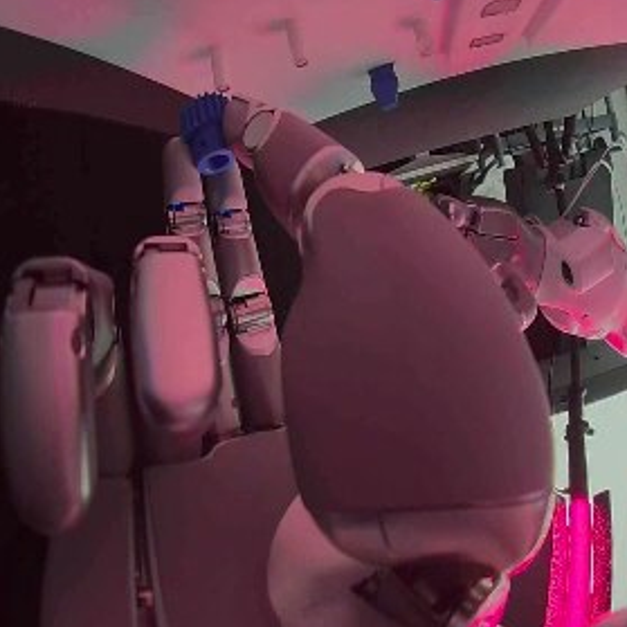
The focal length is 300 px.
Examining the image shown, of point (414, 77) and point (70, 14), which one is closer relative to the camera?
point (70, 14)

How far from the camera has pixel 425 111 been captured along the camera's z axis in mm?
305

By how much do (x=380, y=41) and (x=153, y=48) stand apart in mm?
131

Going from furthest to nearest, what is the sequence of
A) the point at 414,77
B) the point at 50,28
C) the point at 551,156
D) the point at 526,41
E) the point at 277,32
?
the point at 551,156 > the point at 414,77 > the point at 526,41 > the point at 277,32 > the point at 50,28

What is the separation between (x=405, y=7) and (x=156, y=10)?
0.124 meters

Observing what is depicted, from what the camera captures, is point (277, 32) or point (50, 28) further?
point (277, 32)

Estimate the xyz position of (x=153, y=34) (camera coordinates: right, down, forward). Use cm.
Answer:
(-7.0, -9.5, 9.6)

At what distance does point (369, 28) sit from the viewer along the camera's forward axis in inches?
5.35

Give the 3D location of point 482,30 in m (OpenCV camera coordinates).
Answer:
(0.107, -0.133, 0.134)

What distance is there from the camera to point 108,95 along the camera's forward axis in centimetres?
12.7

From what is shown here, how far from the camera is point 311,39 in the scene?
0.447 ft

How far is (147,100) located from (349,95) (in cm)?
15.8

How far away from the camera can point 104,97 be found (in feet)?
0.418

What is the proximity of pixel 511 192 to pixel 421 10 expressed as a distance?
1.383 meters

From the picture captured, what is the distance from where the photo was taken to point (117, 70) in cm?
11.2

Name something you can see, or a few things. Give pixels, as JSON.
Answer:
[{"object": "small blue toothed gear", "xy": [207, 129]}]

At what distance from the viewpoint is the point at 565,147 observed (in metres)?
0.556

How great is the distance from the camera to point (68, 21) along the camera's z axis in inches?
2.63
